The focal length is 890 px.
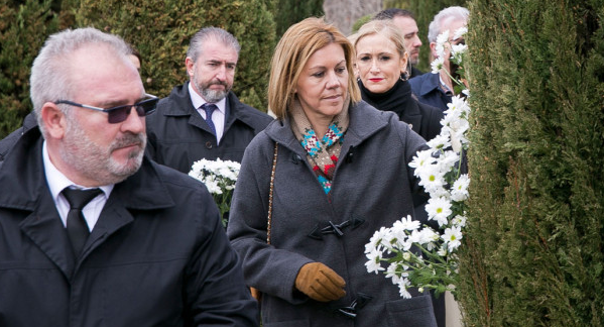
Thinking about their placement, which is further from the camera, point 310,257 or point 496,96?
point 310,257

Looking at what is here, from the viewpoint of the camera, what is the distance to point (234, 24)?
8.53 meters

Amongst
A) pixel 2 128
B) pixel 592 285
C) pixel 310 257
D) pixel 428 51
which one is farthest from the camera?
pixel 428 51

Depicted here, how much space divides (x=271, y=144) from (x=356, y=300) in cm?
83

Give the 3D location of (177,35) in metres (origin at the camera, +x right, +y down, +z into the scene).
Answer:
(-1.15, -1.18, 8.24)

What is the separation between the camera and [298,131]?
4238 millimetres

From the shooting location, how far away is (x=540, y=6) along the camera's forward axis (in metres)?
2.65

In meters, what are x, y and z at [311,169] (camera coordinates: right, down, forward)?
(0.04, 0.03, 4.07)

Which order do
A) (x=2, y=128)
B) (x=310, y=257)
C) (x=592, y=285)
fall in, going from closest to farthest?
(x=592, y=285) → (x=310, y=257) → (x=2, y=128)

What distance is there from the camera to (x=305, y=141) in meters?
4.18

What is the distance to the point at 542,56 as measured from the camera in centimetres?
264

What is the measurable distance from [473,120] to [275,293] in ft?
4.41

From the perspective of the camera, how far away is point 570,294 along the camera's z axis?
2565 mm

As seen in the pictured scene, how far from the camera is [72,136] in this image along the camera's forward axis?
2.90 metres

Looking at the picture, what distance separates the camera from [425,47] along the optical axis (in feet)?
46.7

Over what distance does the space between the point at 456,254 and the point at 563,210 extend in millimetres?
714

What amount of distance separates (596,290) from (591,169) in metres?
0.35

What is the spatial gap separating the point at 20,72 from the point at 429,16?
7.44 m

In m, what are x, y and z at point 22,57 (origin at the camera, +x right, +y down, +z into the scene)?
(-2.66, -1.01, 8.47)

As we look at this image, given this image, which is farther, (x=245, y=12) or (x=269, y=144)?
(x=245, y=12)

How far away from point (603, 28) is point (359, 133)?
1.71m

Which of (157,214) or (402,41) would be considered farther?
(402,41)

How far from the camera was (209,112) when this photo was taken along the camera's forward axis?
21.4ft
